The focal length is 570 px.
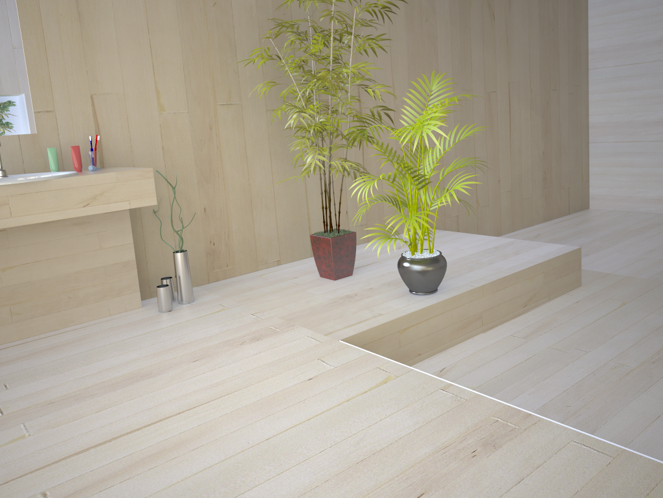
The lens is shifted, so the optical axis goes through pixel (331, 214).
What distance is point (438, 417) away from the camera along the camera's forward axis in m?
1.76

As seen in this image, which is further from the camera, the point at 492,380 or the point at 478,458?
the point at 492,380

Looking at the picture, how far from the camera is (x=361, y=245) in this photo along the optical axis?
4300mm

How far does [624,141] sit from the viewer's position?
6.13 metres

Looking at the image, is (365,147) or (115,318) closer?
(115,318)

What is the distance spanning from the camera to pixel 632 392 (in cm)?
235

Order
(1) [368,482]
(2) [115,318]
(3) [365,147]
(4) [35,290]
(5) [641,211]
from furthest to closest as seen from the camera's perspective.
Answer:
1. (5) [641,211]
2. (3) [365,147]
3. (2) [115,318]
4. (4) [35,290]
5. (1) [368,482]

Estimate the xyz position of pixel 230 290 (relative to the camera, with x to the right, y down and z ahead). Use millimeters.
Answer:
(-591, 443, 3365)

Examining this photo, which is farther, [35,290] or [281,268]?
[281,268]

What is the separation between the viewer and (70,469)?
5.39ft

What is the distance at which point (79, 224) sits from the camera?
2.91 meters

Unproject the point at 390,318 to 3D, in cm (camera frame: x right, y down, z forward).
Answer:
(28, 48, 268)

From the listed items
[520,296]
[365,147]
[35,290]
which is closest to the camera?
[35,290]

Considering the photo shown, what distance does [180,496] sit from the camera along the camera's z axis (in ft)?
4.85

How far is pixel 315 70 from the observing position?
11.1 ft

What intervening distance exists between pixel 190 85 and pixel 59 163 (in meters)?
0.86

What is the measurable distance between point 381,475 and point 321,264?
199 cm

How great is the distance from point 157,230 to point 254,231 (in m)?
0.66

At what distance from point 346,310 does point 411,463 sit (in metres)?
1.31

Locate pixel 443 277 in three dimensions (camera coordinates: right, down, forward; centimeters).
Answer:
(58, 32, 297)

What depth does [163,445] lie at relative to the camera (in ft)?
5.67

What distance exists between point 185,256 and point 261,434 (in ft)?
5.14

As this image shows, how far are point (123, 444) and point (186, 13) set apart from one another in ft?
8.06
